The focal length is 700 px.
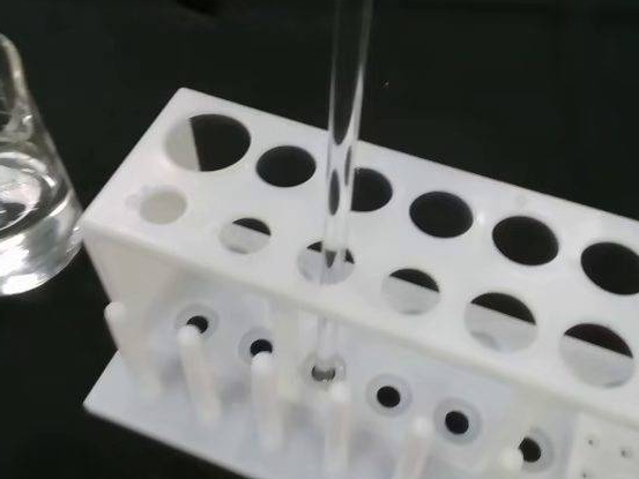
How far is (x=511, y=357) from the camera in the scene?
0.20m

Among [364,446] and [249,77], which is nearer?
[364,446]

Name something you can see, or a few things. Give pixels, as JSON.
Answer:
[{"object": "white test tube rack", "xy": [417, 307]}, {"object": "glass rod", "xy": [344, 109]}]

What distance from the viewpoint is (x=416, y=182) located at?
244 millimetres

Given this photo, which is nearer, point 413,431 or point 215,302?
point 413,431

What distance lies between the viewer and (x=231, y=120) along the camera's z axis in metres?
0.27

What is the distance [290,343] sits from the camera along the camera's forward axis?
0.24 metres

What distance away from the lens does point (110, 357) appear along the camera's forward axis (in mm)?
299

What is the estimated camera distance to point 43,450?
27.6 centimetres

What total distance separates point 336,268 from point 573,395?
0.08 metres

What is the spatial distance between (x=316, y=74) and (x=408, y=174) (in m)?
0.17

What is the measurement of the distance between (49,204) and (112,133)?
8.6 centimetres

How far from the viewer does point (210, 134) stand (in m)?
0.37

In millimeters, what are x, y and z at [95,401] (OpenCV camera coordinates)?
(-89, 65, 285)

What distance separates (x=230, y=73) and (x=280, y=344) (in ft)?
0.68

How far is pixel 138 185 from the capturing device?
242mm

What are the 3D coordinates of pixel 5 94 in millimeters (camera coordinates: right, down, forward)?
(-131, -61, 298)

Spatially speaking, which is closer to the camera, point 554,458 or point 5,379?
point 554,458
